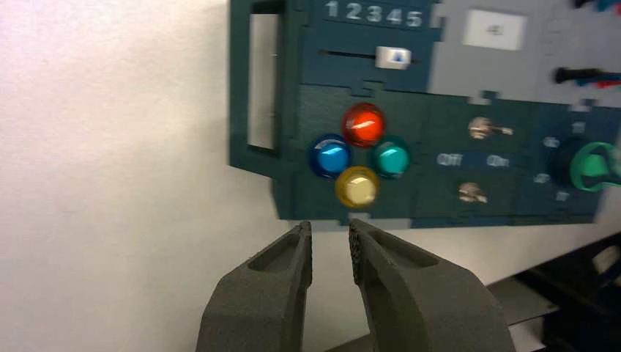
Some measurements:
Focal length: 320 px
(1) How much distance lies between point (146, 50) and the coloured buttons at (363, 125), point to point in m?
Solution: about 0.199 m
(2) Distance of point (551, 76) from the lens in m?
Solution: about 0.262 m
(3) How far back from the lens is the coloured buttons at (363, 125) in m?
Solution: about 0.227 m
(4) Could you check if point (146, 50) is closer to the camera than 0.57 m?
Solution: yep
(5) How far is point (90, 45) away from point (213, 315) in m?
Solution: about 0.289 m
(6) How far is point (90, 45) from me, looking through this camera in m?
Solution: about 0.263 m
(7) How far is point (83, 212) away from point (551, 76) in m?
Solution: about 0.430 m
